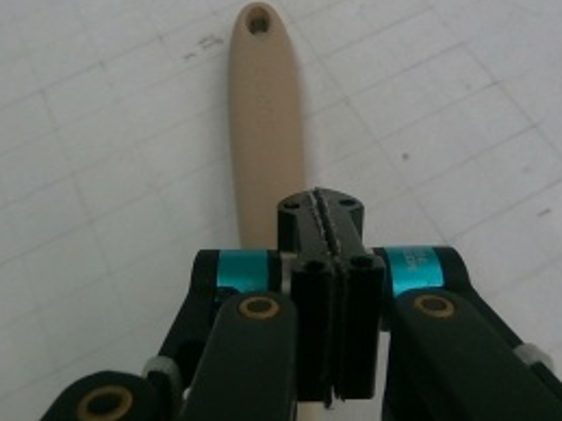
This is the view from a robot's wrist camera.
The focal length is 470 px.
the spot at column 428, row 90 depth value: 0.163 m
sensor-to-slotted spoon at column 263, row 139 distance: 0.150 m
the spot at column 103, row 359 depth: 0.134 m
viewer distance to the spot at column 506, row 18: 0.173 m
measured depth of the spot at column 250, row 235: 0.132 m
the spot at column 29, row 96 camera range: 0.170 m
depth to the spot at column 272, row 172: 0.143 m
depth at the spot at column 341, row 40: 0.173 m
